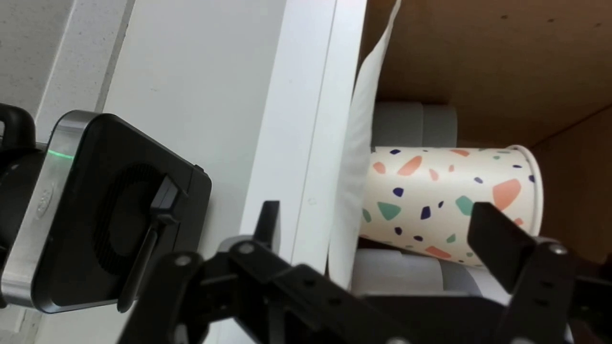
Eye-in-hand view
Query: Length of the straight line joining the cup near <444, 190> and the spot at pixel <251, 33>?
Result: 52.2 cm
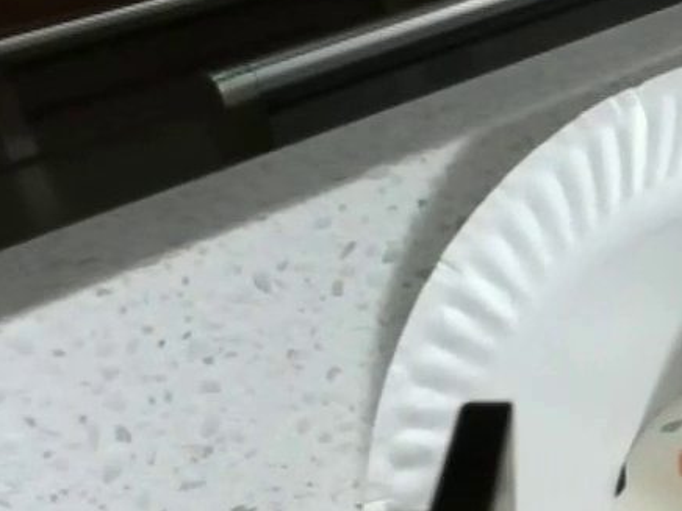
Query: Length of the straight line joining the spot at pixel <236, 280> and the spot at pixel <44, 83>?
Result: 22.5 cm
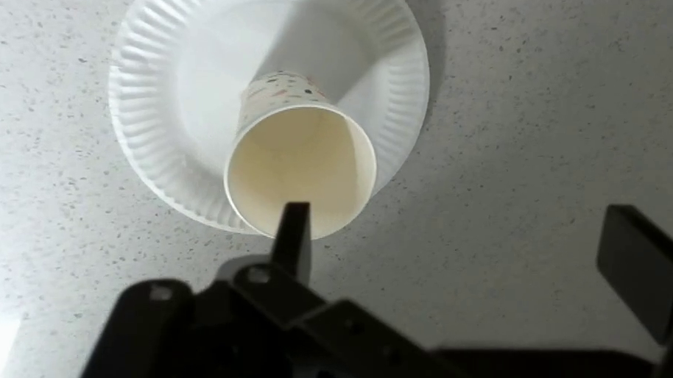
Query: Length of the straight line joining the fluted white paper plate near <209, 54> and the cup near <297, 156>?
Result: 9.4 cm
